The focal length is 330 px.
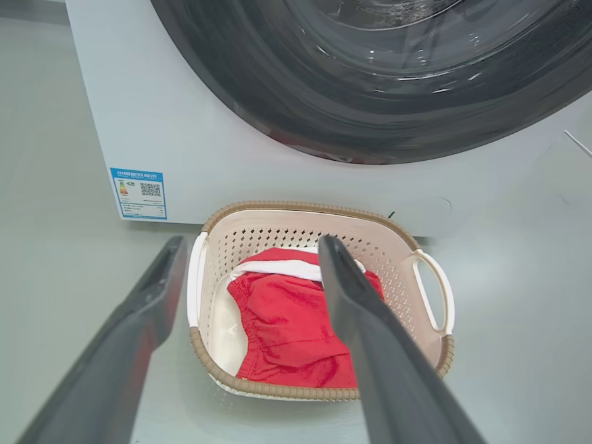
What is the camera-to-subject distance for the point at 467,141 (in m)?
0.413

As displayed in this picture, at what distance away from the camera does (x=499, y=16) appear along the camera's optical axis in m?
0.353

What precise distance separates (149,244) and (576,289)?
2.654ft

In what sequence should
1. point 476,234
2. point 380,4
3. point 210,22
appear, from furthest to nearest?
point 476,234
point 380,4
point 210,22

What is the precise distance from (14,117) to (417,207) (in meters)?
0.755

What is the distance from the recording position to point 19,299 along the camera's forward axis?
0.385 metres

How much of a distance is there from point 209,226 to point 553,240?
30.52 inches

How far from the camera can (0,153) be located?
51.4 centimetres

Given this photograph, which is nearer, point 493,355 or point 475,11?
point 475,11

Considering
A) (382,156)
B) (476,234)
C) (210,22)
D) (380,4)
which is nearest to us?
(210,22)

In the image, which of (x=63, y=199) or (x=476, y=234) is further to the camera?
(x=476, y=234)

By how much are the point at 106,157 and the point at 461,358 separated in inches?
22.99

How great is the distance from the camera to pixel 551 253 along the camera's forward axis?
0.752 meters

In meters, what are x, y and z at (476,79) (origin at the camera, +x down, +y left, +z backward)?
(-0.149, -0.187, -0.375)

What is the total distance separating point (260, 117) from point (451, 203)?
14.61 inches

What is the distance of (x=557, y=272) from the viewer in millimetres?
718

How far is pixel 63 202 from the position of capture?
0.494m

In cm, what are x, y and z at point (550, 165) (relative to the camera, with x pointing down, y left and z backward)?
(-15.3, -69.4, -99.3)

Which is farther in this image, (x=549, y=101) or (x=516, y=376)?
(x=516, y=376)

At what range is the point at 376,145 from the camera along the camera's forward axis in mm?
388

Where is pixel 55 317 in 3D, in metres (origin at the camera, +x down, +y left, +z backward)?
(0.124, 0.312, -0.386)

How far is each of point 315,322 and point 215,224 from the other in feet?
0.560

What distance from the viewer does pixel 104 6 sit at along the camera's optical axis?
0.259m
